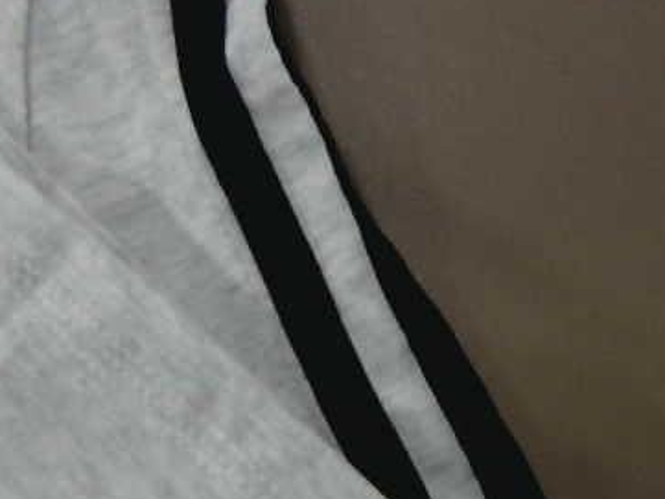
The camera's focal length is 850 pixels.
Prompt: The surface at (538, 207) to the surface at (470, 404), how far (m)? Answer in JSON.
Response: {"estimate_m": 0.042}

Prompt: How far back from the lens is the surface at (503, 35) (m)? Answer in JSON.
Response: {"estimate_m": 0.176}

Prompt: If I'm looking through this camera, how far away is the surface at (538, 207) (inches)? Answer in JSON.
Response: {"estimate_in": 6.6}

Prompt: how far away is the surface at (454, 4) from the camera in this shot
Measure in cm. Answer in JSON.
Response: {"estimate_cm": 17.8}

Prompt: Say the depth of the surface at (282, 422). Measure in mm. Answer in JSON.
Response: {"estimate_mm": 159}

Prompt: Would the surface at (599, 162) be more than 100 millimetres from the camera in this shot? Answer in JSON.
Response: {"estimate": true}

